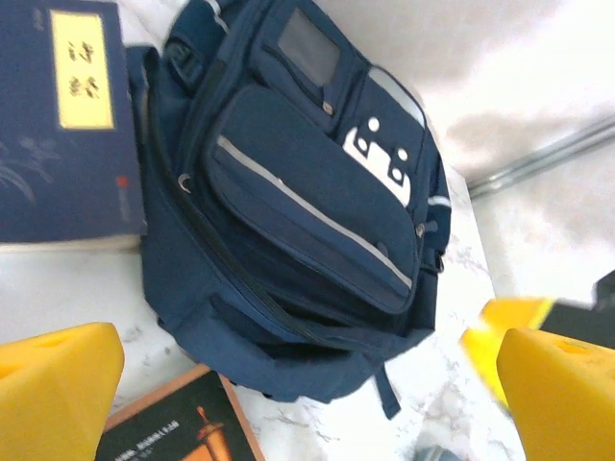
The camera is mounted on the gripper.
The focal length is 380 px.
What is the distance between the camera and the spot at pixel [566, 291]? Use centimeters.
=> 66.5 centimetres.
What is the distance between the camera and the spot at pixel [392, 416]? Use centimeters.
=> 38.5 centimetres.
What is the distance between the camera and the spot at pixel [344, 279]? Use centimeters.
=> 31.0 centimetres.
